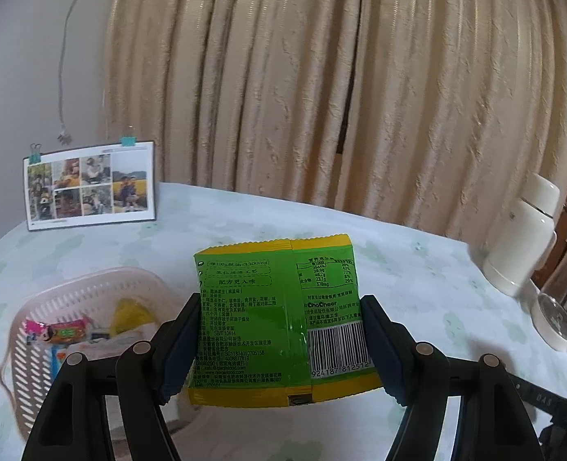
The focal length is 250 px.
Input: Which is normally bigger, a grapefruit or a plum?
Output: A grapefruit
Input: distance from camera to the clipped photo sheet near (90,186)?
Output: Looks like 34.5 centimeters.
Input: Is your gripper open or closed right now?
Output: Closed around a green packet
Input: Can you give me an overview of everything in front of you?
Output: I'm holding up a green packet with yellow edges, printed text and a barcode, above a pale, marbled-looking table. To the left are a basket with colourful packets in it and a sheet of photos held by clips, and on the right there is a white bottle-like container. Long beige curtains hang behind the table.
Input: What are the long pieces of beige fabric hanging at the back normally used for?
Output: They are curtains, used to block light and give privacy.
